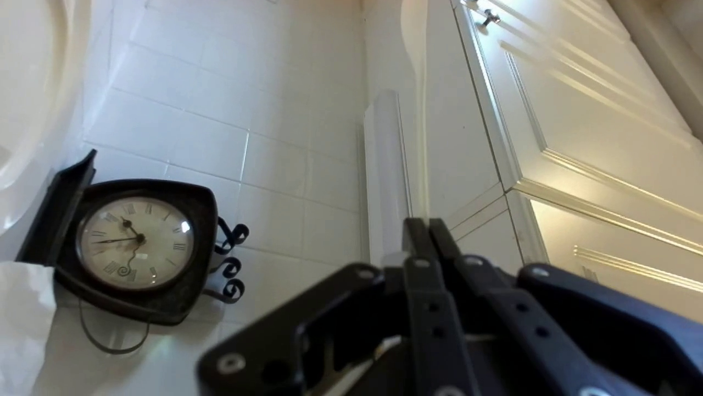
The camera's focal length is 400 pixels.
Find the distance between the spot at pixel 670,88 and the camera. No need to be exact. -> 104 cm.
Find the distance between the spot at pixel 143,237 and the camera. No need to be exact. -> 52 cm.
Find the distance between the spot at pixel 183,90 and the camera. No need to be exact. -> 71 cm.
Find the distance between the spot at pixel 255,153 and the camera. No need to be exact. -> 71 cm.
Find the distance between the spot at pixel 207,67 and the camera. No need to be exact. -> 76 cm.
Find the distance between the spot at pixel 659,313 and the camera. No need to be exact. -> 10 cm.
